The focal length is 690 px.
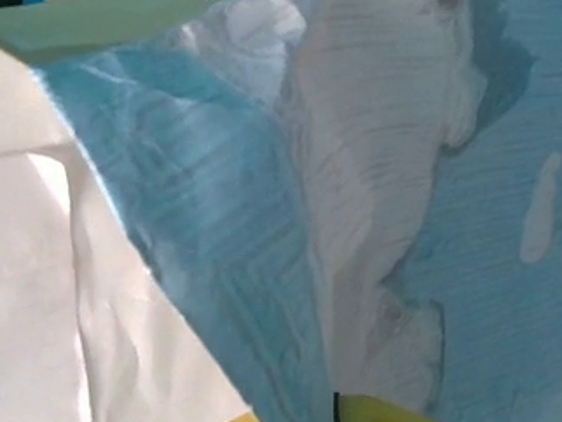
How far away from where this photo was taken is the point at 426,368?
0.121 metres

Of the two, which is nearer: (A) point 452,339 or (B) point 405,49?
(B) point 405,49

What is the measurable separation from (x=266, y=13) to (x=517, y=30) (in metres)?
0.058

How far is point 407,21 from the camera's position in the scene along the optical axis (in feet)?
0.338

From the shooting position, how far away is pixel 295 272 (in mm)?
75

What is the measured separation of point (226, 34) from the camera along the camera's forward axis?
0.257ft

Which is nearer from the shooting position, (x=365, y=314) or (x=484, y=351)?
(x=365, y=314)

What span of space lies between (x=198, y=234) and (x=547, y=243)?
94mm

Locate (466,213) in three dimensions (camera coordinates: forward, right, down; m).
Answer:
(0.122, 0.034, 0.000)

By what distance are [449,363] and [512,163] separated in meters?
0.039

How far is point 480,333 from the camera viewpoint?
0.129 m

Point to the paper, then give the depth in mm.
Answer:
[458, 187], 119 mm

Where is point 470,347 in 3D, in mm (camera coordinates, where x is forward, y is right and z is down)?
(128, 36, 26)

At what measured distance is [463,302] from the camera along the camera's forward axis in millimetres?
125

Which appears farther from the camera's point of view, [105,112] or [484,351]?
[484,351]

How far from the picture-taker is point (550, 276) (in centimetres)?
14.0

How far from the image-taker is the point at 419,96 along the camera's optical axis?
0.109m

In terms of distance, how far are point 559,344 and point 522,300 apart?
1.8cm
